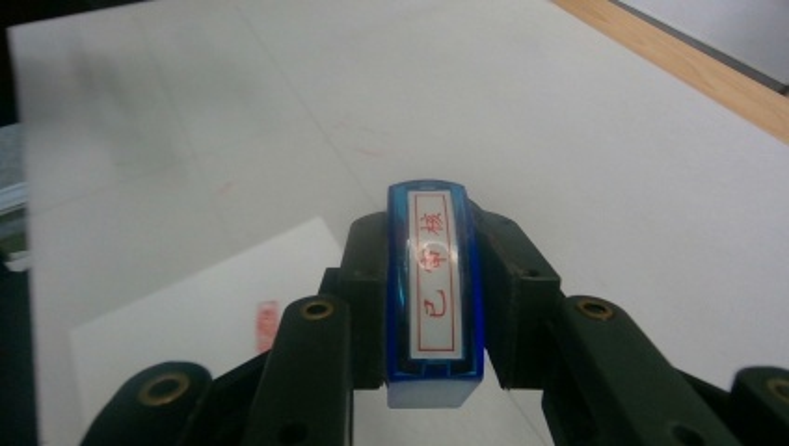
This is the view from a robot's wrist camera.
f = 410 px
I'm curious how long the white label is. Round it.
4 cm

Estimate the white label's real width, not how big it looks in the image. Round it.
1 cm

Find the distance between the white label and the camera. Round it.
9 cm

